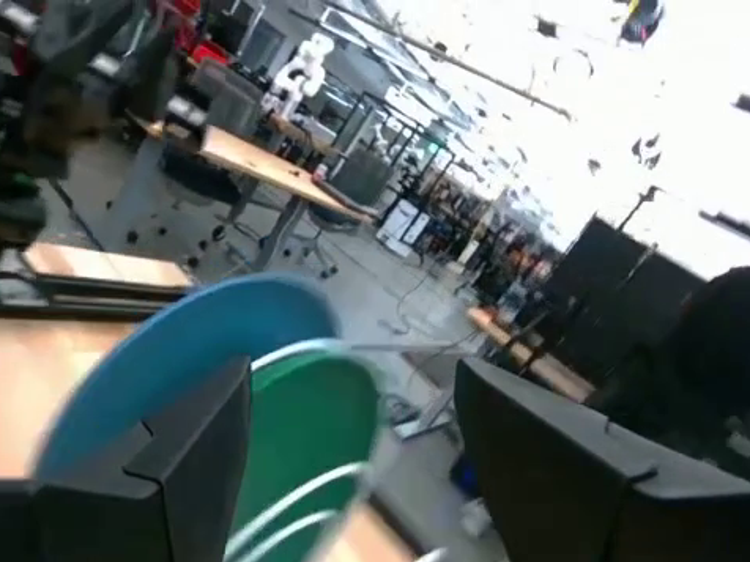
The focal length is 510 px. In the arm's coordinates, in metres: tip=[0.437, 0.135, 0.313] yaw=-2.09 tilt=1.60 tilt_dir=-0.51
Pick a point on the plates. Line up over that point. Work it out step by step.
Plates: at (349, 474)
Spot straight below the gripper: below the image
Gap right in the image ≈ 0.109 m
Gap up in the image ≈ 0.205 m
Image right, in the arm's axes = (cos(yaw), sin(yaw)) = (cos(-2.09), sin(-2.09)) = (-0.496, -0.868)
Image up, in the arm's axes = (-sin(yaw), cos(yaw)) = (0.868, -0.496)
Move = gap right · image right + gap up · image up = 0.109 · (-0.496, -0.868) + 0.205 · (0.868, -0.496) = (0.124, -0.196) m
New position = tip + move = (0.437, 0.135) + (0.124, -0.196) = (0.561, -0.061) m
Length of the move = √(0.124² + (-0.196)²) = 0.232 m
Lined up to begin with (within 0.02 m)? 0.232 ≥ 0.02, so no
